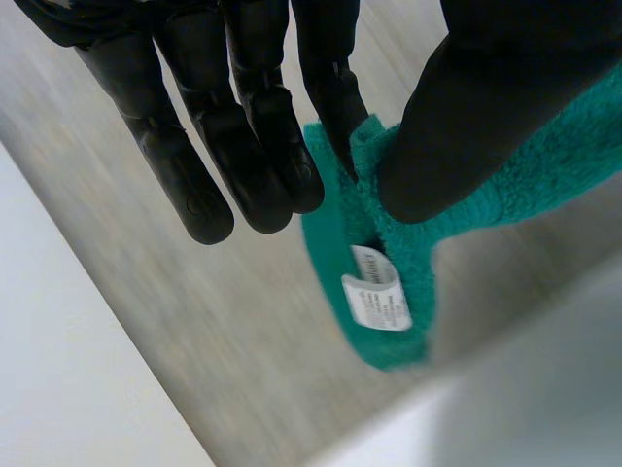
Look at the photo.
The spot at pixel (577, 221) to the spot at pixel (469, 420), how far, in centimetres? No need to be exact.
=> roughly 35 centimetres
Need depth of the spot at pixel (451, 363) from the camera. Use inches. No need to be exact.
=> That's 23 inches.
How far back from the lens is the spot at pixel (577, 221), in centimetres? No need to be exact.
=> About 58 centimetres from the camera.
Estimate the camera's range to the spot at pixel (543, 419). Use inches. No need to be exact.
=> Looks like 16 inches.
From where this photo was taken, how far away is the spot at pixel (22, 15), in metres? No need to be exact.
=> Depth: 0.58 metres.
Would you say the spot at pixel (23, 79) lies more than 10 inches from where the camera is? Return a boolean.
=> True
